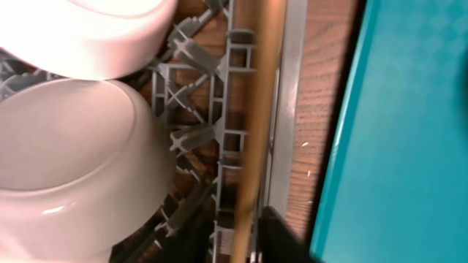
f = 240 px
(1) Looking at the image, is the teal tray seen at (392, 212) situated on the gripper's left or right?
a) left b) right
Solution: b
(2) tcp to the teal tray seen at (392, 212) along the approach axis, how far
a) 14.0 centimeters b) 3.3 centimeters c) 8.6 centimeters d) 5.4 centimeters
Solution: c
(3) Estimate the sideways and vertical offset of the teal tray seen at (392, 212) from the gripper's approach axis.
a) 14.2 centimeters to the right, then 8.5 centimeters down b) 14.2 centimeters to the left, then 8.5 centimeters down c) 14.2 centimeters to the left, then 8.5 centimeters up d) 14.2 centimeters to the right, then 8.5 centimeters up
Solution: a
